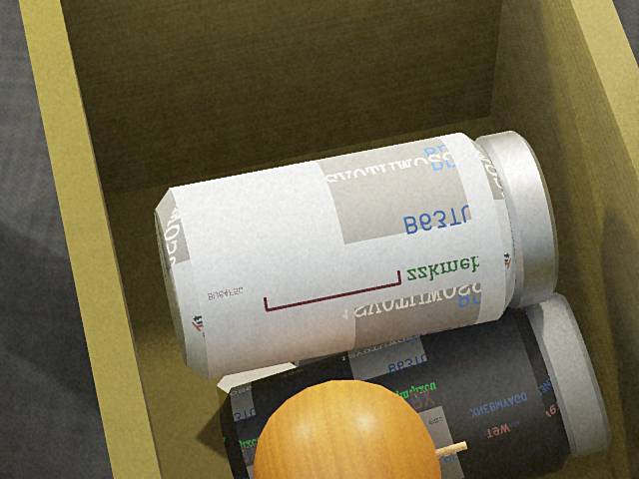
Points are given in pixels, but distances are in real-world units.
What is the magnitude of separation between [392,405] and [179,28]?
0.653 feet

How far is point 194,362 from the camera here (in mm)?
627

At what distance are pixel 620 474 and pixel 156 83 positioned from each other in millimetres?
238

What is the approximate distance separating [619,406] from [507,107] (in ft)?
0.484

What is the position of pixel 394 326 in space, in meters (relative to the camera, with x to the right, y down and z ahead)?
(0.025, 0.029, 0.632)

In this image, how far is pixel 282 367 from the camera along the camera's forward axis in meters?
0.752

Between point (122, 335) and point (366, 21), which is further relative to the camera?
point (366, 21)

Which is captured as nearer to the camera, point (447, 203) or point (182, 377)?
point (447, 203)

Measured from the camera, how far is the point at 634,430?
698mm

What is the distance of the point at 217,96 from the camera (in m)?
0.772

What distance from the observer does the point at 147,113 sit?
771 millimetres

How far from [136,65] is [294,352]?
0.166 meters

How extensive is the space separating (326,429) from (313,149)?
25.4cm

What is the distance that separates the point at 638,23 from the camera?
2.826 feet

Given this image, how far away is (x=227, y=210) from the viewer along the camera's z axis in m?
0.619

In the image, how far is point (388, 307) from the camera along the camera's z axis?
62.4 cm

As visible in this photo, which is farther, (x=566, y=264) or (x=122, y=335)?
(x=566, y=264)

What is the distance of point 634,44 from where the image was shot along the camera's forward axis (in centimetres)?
85.6

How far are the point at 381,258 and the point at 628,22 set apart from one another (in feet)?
0.957

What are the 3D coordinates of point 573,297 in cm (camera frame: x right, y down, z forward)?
(10.0, 2.3, 75.0)

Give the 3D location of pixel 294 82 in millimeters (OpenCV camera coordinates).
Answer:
(-10, -64, 776)
